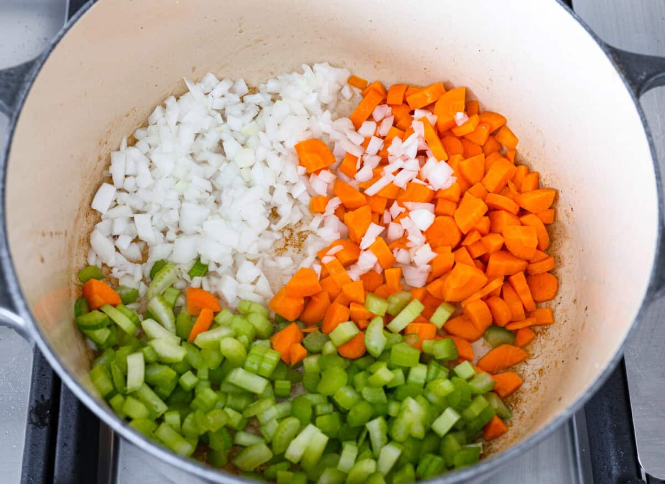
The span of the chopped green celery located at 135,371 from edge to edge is 0.7 cm.
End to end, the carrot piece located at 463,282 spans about 2.3 cm.
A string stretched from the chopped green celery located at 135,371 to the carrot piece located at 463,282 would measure 15.1 cm.
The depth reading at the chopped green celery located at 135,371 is 41.3 cm.
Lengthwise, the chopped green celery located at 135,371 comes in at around 1.7 cm.
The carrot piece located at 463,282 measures 1.5 cm across.
